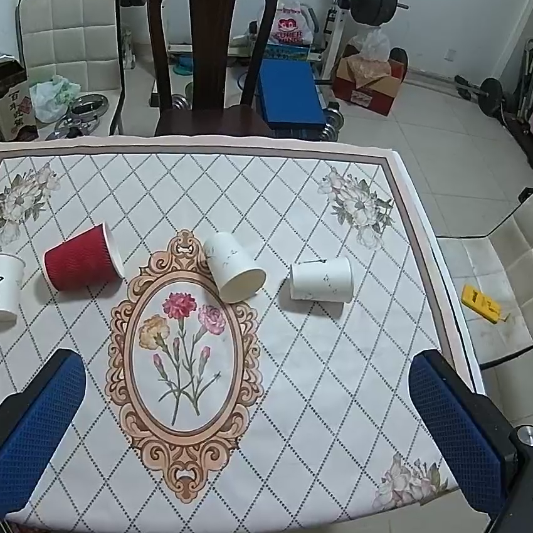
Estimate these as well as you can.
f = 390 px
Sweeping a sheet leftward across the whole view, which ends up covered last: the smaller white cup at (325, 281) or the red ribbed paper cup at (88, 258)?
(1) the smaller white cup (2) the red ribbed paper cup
2
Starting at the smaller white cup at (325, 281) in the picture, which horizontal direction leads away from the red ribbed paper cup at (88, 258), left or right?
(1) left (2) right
2
